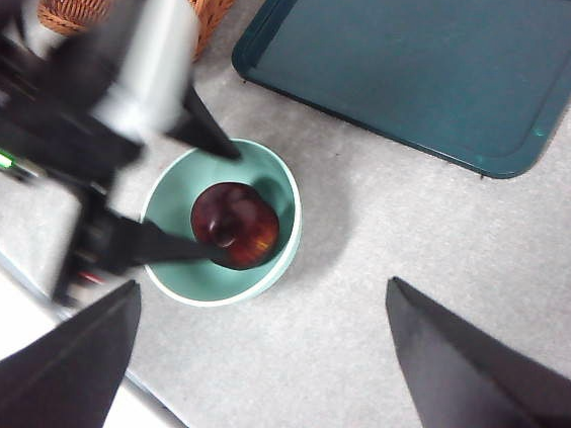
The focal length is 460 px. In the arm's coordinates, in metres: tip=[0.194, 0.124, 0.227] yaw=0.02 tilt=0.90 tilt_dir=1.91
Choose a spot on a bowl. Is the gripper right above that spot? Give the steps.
Bowl: at (175, 217)
Spot straight below the gripper: (379, 365)
Offset right in the picture ~ -0.139 m
Offset up in the picture ~ 0.108 m
Picture right, in the arm's axes = (cos(yaw), sin(yaw)) = (cos(0.02), sin(0.02)) = (1.000, 0.020)
Picture up, in the arm's axes = (-sin(yaw), cos(yaw)) = (-0.020, 1.000)
Move = offset right * picture right + offset up * picture up = -0.139 * (1.000, 0.020) + 0.108 * (-0.020, 1.000) = (-0.141, 0.105) m
Target = tip + move = (0.194, 0.124) + (-0.141, 0.105) = (0.053, 0.229) m
Distance to move = sqrt((-0.141)**2 + 0.105**2) = 0.176 m
Lined up (within 0.02 m)? 0.176 >= 0.02, so no
